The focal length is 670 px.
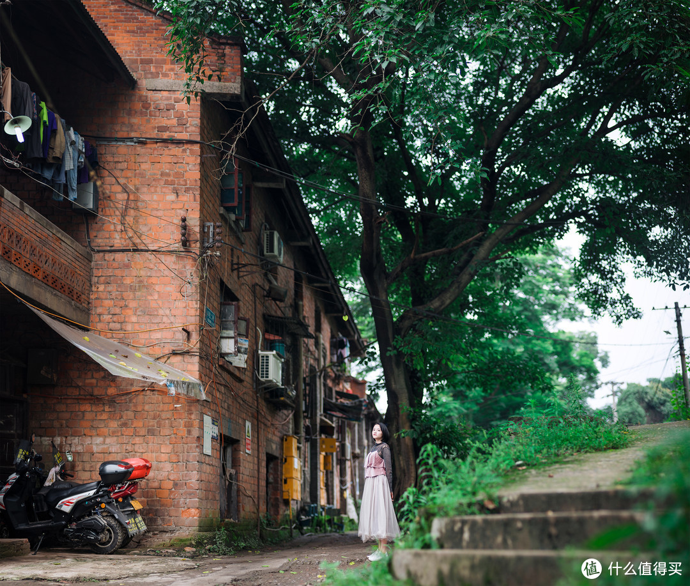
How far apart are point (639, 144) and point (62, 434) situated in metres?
12.3

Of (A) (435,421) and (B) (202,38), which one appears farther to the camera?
(A) (435,421)

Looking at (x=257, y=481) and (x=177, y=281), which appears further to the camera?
(x=257, y=481)

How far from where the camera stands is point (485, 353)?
68.4 ft

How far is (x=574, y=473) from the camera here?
15.0 ft

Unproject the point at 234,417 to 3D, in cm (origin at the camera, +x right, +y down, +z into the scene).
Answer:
(-198, 223, 1209)

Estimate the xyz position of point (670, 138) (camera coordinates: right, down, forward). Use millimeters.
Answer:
(6559, -3103, 13602)

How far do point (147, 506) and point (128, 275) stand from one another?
338cm

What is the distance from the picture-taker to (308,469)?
2045 centimetres

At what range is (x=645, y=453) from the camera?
463cm

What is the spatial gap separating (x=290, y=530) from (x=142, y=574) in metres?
8.77

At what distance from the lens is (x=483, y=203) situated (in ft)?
45.1

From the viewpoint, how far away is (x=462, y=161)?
10547 millimetres

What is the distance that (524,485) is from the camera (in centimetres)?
430

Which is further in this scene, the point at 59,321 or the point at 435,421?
the point at 435,421

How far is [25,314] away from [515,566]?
27.6ft

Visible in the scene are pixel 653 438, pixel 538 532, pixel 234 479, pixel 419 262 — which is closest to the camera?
pixel 538 532

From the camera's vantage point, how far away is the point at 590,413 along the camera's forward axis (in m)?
7.94

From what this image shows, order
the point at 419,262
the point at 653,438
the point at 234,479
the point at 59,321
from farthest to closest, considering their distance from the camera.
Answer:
1. the point at 419,262
2. the point at 234,479
3. the point at 59,321
4. the point at 653,438

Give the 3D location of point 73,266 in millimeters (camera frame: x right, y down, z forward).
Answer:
(-3867, -383, 9625)

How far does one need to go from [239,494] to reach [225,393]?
2.11 meters

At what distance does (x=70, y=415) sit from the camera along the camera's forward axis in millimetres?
9805

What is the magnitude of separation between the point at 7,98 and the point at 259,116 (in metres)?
5.24
